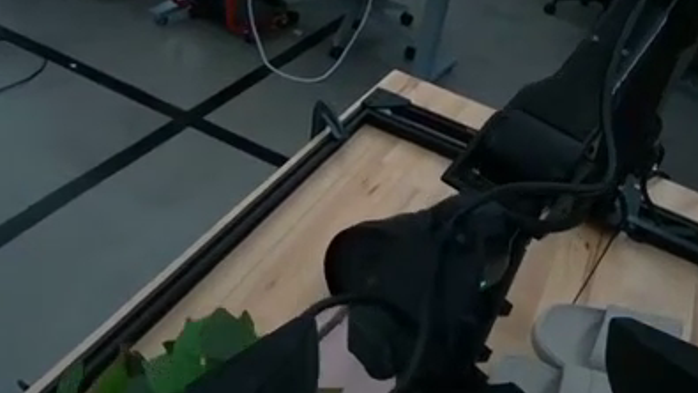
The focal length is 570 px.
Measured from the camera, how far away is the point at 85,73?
2479 mm

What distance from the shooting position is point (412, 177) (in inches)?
32.58

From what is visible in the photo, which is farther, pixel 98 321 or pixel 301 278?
pixel 98 321

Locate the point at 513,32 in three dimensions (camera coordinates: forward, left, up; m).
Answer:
(3.406, -0.983, 0.969)

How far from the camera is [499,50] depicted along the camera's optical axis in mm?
3205

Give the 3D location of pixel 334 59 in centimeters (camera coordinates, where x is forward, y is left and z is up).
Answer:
(286.1, 5.7, 65.5)

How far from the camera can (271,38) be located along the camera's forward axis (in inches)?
116.17

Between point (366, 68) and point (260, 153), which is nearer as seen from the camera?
point (260, 153)

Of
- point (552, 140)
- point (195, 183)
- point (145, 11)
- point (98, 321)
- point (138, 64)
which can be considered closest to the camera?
point (552, 140)

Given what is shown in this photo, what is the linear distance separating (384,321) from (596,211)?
0.542 metres

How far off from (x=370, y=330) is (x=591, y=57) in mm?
252

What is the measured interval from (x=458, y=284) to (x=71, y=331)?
1463 millimetres

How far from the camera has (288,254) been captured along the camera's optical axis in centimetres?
68.6

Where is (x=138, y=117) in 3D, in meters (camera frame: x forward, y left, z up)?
(2.297, 0.784, 0.290)

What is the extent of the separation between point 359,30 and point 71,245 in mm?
1872

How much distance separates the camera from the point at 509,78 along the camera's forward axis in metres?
2.962

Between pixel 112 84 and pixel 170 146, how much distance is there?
47.5 cm

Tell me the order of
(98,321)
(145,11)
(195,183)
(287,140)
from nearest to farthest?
(98,321), (195,183), (287,140), (145,11)

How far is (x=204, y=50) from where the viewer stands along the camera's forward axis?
275.3 centimetres

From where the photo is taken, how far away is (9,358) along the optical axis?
1467 millimetres

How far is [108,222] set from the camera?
186.2 cm

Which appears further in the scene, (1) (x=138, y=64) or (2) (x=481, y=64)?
(2) (x=481, y=64)

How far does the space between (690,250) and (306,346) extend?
0.824m
